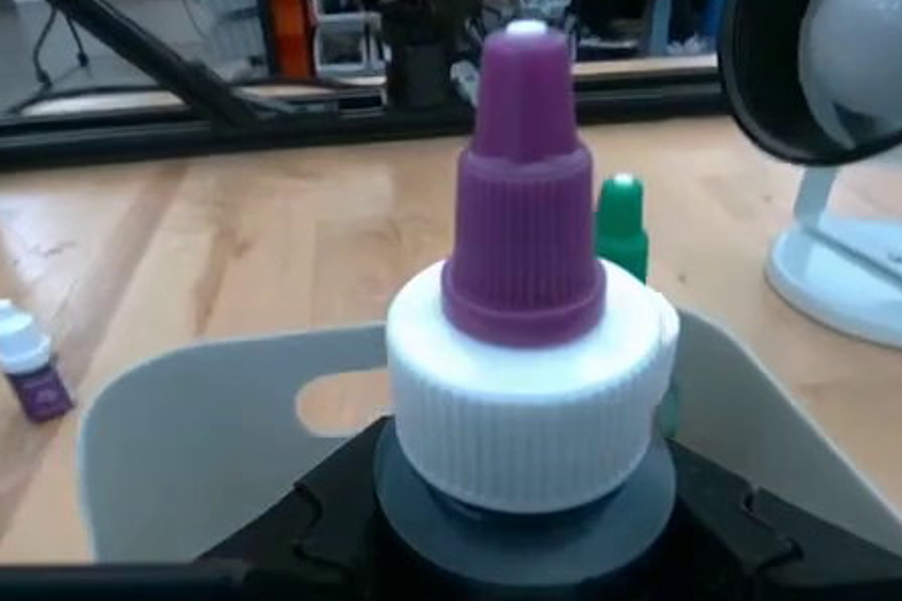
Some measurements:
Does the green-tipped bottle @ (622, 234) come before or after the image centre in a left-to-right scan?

after

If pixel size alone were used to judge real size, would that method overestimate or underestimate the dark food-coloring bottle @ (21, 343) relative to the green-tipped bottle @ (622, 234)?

underestimate

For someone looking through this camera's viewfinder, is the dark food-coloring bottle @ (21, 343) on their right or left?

left

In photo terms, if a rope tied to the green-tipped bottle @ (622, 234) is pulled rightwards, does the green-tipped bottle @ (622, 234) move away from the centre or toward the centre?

away from the centre

